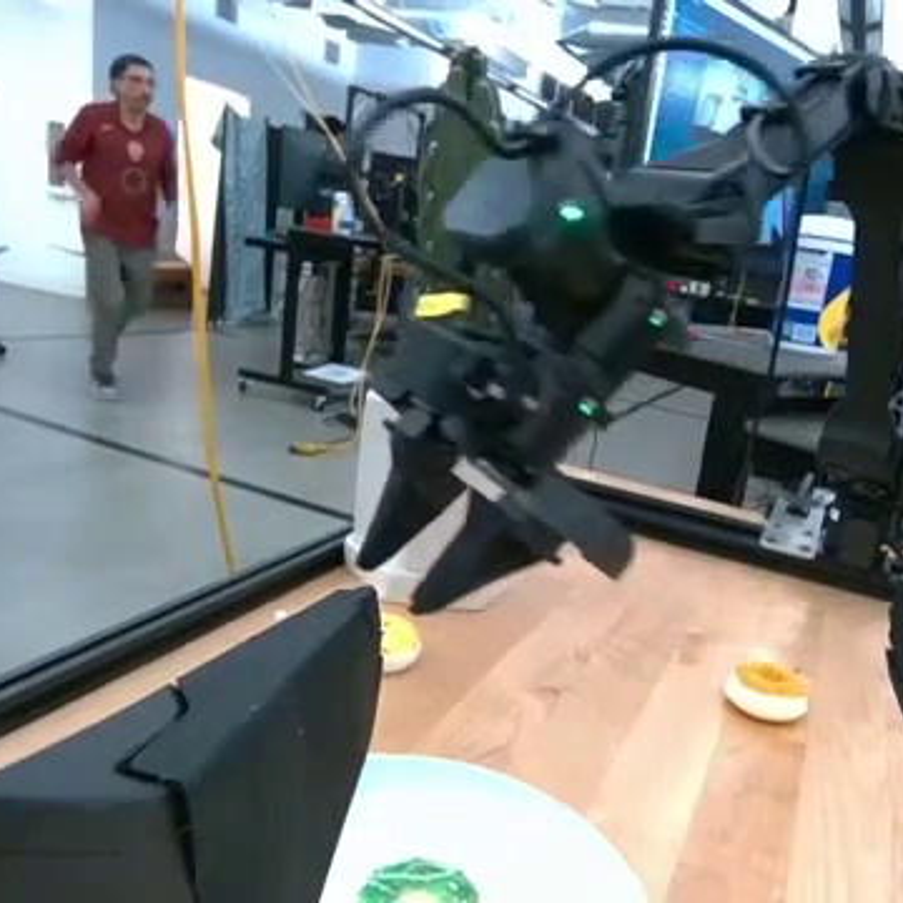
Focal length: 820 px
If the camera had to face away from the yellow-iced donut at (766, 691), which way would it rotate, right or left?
left
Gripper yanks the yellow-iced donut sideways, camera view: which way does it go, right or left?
left
